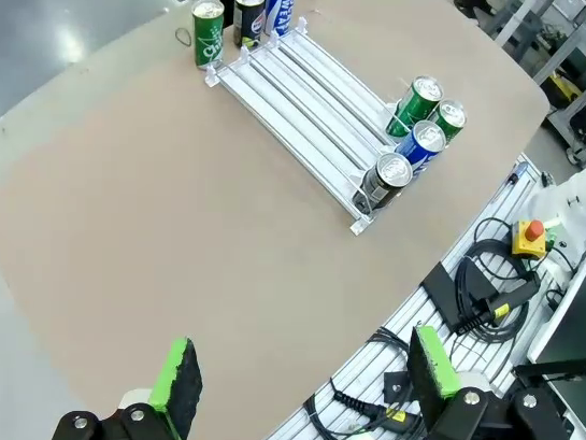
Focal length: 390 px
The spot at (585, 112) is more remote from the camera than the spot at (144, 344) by 1.347m.
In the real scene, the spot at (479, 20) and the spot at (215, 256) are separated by 2.573m, point to point.
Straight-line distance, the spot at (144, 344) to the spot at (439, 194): 0.544m.
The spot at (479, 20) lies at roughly 2.208m from the camera.
